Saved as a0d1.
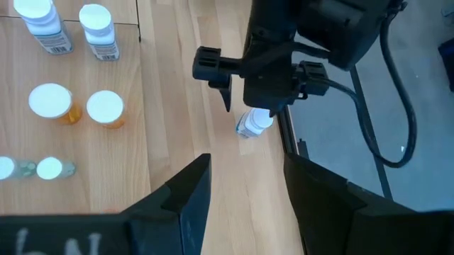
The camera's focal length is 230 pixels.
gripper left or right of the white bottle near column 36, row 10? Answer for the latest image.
Right
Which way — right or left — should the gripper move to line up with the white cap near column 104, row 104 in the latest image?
Left
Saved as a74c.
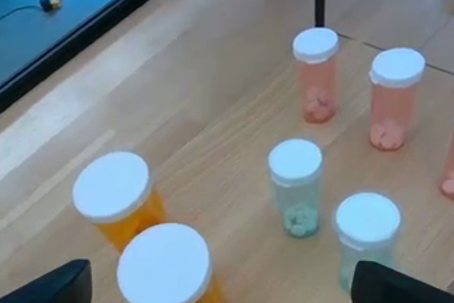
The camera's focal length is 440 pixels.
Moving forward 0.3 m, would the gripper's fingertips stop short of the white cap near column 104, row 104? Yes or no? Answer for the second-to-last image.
No
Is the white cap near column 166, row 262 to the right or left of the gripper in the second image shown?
Left
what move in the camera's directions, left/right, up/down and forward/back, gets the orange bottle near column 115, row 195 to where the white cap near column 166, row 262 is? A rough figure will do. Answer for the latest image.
Right 0.03 m, down 0.03 m and back 0.03 m
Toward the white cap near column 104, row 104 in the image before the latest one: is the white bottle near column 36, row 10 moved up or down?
Down
